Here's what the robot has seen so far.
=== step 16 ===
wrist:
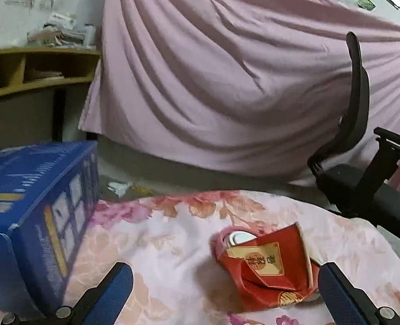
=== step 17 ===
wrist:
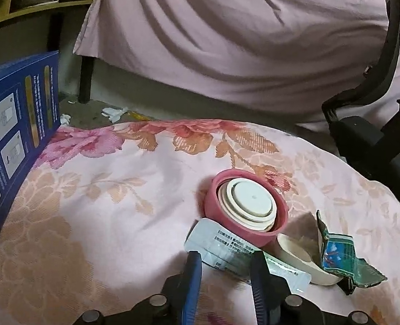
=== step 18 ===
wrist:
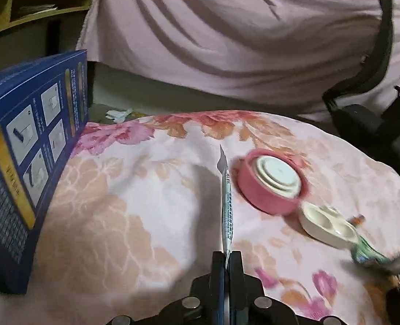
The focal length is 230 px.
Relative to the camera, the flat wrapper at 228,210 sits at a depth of 0.13 metres.
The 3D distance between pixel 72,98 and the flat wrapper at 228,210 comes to 0.14 metres.
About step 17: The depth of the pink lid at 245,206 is 0.13 metres.
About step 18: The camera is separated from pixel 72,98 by 0.15 metres.
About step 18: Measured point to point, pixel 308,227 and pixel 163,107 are 1.07 metres apart.
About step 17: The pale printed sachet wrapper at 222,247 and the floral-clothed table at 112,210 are 0.07 metres apart.
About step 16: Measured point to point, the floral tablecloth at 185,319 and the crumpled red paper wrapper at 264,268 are 0.07 metres apart.
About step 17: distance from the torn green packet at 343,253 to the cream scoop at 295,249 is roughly 0.04 metres
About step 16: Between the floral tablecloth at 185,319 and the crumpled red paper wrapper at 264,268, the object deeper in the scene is the crumpled red paper wrapper.
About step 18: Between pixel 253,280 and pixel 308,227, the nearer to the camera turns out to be pixel 253,280.
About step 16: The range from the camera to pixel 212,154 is 1.04 metres.
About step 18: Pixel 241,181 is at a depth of 0.16 metres.
